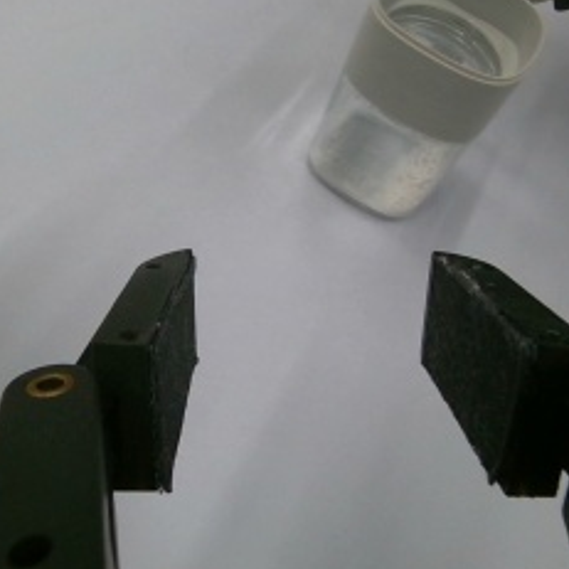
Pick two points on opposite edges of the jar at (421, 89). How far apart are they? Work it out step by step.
Real span ≈ 6.9 cm
Edges: (350, 48), (485, 125)
Span in the image = sqrt((485 - 350)^2 + (125 - 48)^2) = 155 px
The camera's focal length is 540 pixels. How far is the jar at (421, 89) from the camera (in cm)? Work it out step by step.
Depth = focal length * real span / span in the image = 540 * 6.9 / 155 = 24.0 cm
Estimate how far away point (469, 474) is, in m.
0.247
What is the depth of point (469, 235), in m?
0.311
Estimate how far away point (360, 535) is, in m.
0.226
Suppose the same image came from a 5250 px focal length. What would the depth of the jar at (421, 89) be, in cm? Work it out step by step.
Depth = focal length * real span / span in the image = 5250 * 6.9 / 155 = 233.7 cm
